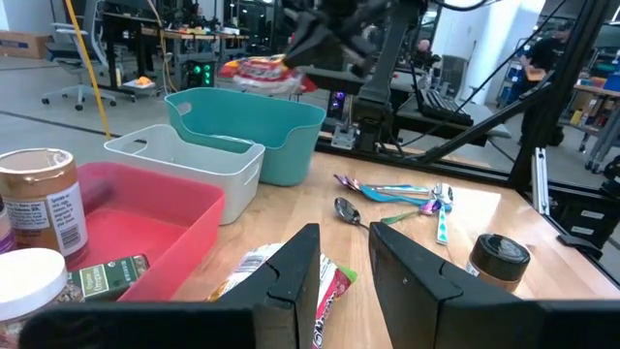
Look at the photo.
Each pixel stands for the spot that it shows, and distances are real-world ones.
Measured point to point, point x=103, y=79 and point x=108, y=237 are 433.7 cm apart.
Along the camera's viewing axis, point x=21, y=75 is 415.5 cm out.
The real-world distance between point x=340, y=54 and point x=260, y=202 is approximately 25.3 cm.
